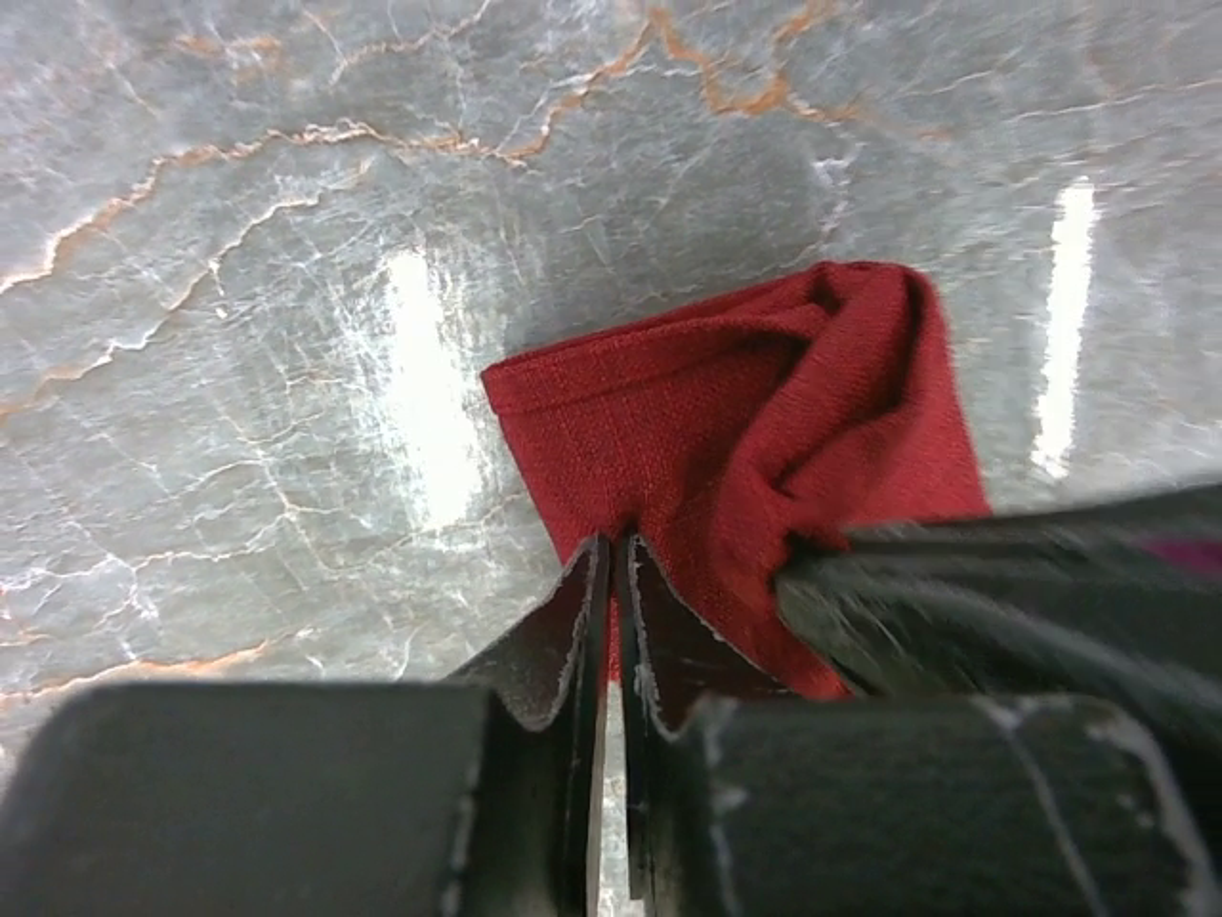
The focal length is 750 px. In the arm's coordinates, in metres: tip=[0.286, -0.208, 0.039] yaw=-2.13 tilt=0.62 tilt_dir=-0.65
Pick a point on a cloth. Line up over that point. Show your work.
Cloth: at (617, 444)
Going straight down, the gripper lands at: (608, 512)
Gap right in the image ≈ 0.001 m
Gap up in the image ≈ 0.021 m
Image right, in the arm's axes = (cos(yaw), sin(yaw)) = (cos(-2.13), sin(-2.13)) = (-0.531, -0.848)
Image up, in the arm's axes = (-sin(yaw), cos(yaw)) = (0.848, -0.531)
Move = gap right × image right + gap up × image up = 0.001 × (-0.531, -0.848) + 0.021 × (0.848, -0.531) = (0.017, -0.012) m
Target = tip + move = (0.286, -0.208) + (0.017, -0.012) = (0.303, -0.220) m
Distance to move = √(0.017² + (-0.012)²) = 0.021 m
Lined up before the move (within 0.02 m)? 0.021 ≥ 0.02, so no
